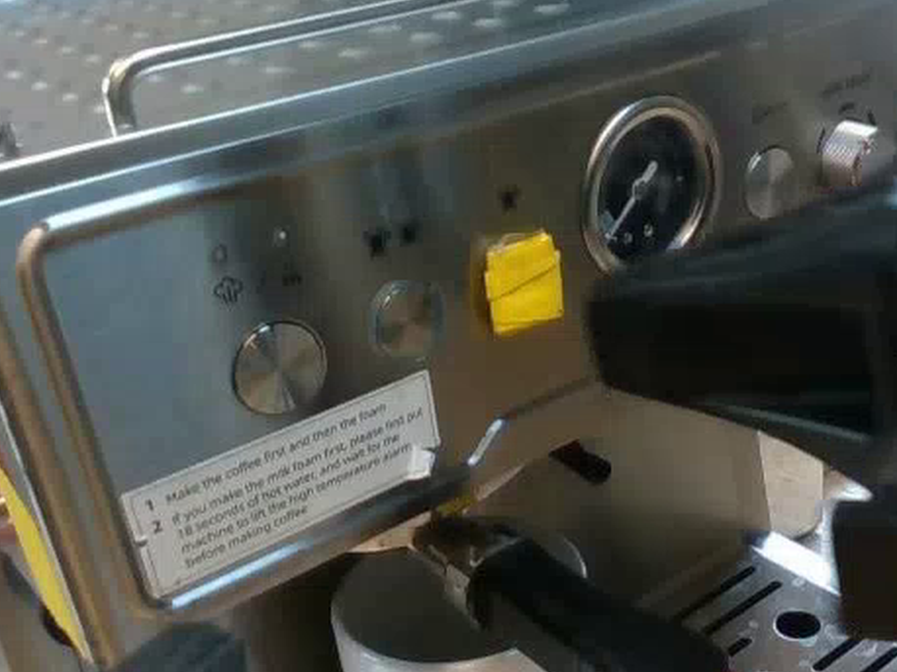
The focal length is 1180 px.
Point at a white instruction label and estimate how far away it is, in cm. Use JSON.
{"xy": [277, 484], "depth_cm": 24.5}
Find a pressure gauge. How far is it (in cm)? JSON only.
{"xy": [651, 183], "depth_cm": 29.1}
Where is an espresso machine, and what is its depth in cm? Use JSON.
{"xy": [187, 251], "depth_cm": 21.6}
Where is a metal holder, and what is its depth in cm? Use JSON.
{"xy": [541, 612], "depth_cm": 28.5}
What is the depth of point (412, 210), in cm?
24.5
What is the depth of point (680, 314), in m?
0.22
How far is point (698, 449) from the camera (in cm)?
50.7
